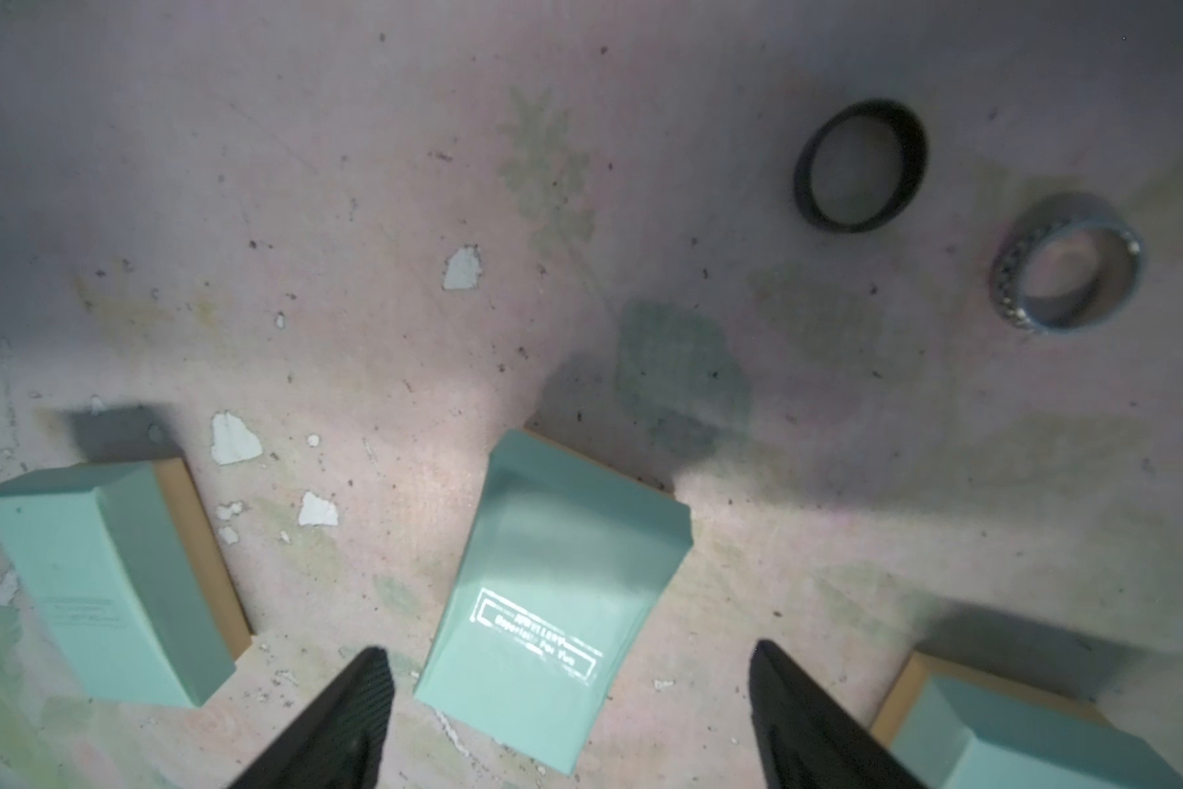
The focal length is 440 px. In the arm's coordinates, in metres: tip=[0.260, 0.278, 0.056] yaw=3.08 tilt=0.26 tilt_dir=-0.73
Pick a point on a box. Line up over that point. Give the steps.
Box: pixel (102, 532)
Where the gripper would land: (570, 619)
Error right in the picture ~ -0.143 m
Error up in the picture ~ 0.003 m
Picture right, in the arm's axes = (cos(yaw), sin(yaw)) = (cos(3.08), sin(3.08)) = (-0.998, 0.062)
Picture up, in the arm's axes = (-sin(yaw), cos(yaw)) = (-0.062, -0.998)
Move = error right * picture right + error up * picture up = -0.143 * (-0.998, 0.062) + 0.003 * (-0.062, -0.998) = (0.143, -0.012) m
Target = tip + move = (0.260, 0.278) + (0.143, -0.012) = (0.403, 0.266) m
Length of the move = sqrt(0.143**2 + (-0.012)**2) = 0.144 m
Lined up before moving (within 0.02 m)? 0.144 >= 0.02, so no
